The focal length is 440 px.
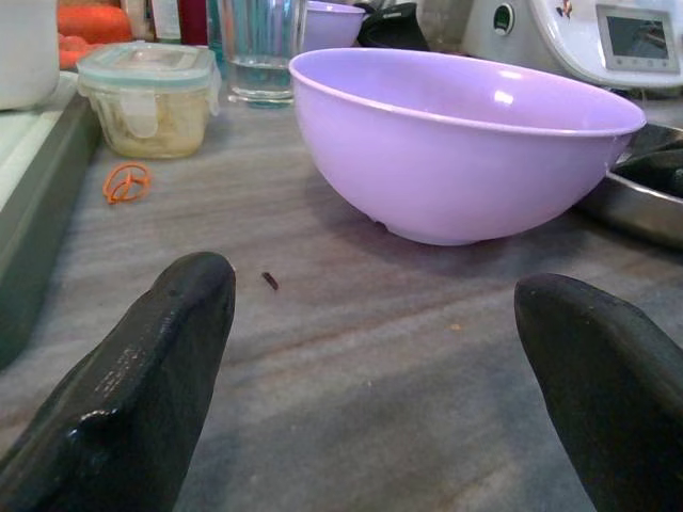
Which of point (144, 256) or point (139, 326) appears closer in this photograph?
point (139, 326)

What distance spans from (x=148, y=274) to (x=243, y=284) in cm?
3.2

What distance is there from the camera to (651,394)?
61 mm

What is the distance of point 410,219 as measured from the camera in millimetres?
166

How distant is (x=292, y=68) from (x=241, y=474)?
0.466 feet

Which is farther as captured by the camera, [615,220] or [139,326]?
[615,220]

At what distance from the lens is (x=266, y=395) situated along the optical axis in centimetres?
10.8

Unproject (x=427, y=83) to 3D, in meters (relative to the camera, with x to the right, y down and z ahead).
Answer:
(0.046, -0.098, 0.245)

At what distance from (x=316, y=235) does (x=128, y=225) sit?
7.3 cm

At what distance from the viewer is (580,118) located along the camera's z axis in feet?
0.688

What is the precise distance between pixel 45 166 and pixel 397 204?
129 mm

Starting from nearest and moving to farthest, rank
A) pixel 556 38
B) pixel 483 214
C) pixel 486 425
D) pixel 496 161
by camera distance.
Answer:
pixel 486 425
pixel 496 161
pixel 483 214
pixel 556 38

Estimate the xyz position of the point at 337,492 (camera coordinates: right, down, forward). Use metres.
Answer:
(-0.002, 0.050, 0.091)

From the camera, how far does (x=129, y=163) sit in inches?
8.25

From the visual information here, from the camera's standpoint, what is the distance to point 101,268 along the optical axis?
142 millimetres

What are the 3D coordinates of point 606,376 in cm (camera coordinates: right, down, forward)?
(4.2, 2.0, 7.0)

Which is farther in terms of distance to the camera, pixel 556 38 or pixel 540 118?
pixel 556 38

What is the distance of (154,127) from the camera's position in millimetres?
218

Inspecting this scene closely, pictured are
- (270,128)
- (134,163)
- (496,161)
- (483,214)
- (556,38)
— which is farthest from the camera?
(556,38)

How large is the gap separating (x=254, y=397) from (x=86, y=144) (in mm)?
169

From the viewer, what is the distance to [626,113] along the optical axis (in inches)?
7.12

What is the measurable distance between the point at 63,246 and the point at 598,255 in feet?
0.685

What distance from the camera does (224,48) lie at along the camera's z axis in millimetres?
337
